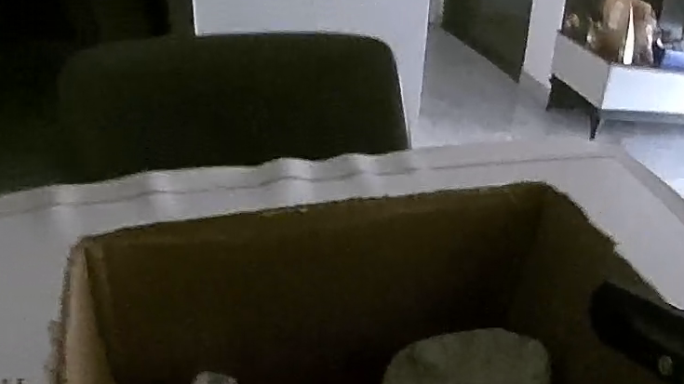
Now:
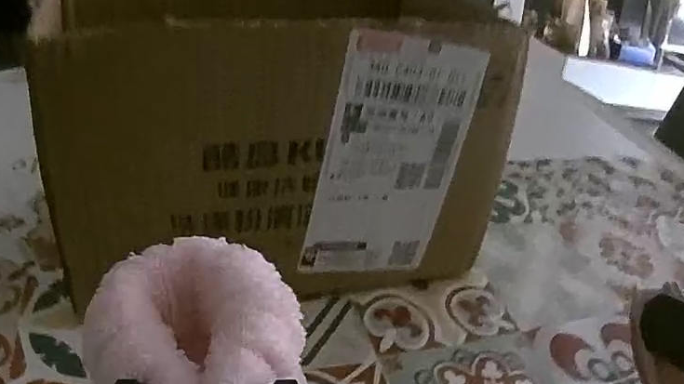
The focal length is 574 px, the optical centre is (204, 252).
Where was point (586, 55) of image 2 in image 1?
[630, 62]
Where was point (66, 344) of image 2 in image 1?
out of view
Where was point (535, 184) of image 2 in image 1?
hidden
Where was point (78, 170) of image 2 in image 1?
out of view
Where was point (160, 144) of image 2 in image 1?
out of view
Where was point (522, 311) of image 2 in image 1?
out of view
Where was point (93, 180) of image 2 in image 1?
out of view
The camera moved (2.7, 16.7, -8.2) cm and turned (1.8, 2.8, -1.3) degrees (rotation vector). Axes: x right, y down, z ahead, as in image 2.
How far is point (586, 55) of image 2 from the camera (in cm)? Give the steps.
In image 1: (630, 62)
Lens distortion: too large to triangulate
Estimated depth ≈ 197.2 cm
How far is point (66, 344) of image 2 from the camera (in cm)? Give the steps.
In image 1: out of view, so can't triangulate
Estimated depth ≈ 28.6 cm
